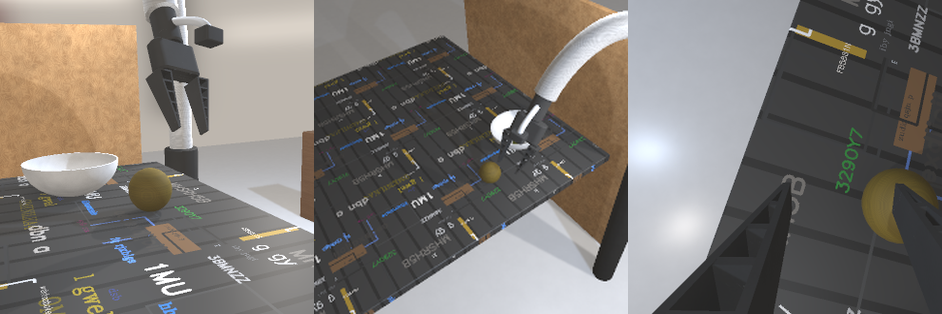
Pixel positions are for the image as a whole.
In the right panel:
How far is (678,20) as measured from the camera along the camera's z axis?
102.4 cm

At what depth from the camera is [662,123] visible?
979 mm

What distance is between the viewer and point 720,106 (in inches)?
38.98

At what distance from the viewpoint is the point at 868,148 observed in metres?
0.251

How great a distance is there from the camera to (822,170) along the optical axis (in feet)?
0.811

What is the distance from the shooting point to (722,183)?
960mm

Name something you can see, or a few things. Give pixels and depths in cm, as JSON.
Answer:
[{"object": "ball", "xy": [883, 200], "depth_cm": 19.0}]

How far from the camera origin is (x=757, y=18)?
1.034 meters

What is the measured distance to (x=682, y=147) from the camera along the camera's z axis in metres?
0.971
